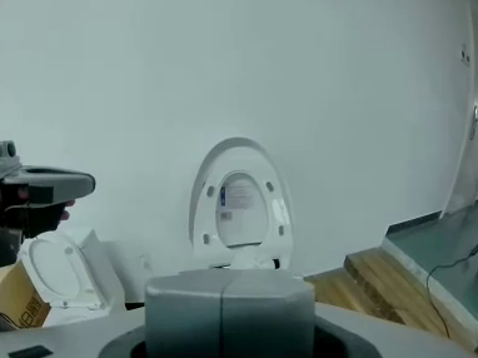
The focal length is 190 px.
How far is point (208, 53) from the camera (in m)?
0.600
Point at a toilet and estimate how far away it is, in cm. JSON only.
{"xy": [239, 218], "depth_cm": 80.0}
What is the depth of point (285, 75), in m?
0.687
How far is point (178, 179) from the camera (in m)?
0.796
